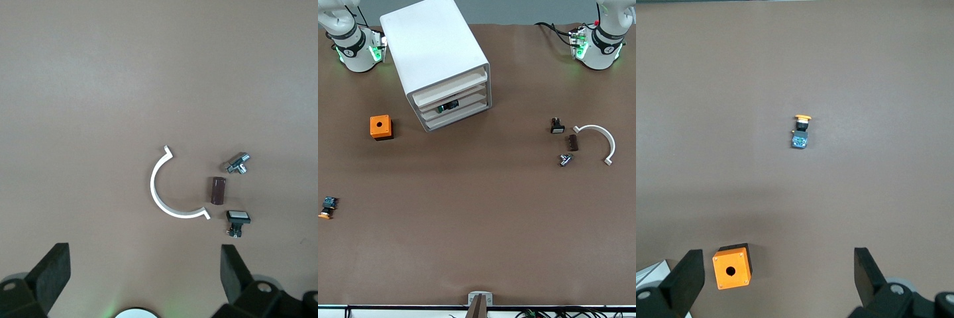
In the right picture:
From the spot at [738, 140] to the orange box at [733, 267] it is 0.300 m.
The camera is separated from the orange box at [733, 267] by 0.594 m.
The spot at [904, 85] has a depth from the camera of 0.630 m.
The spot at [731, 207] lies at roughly 0.639 m from the camera.
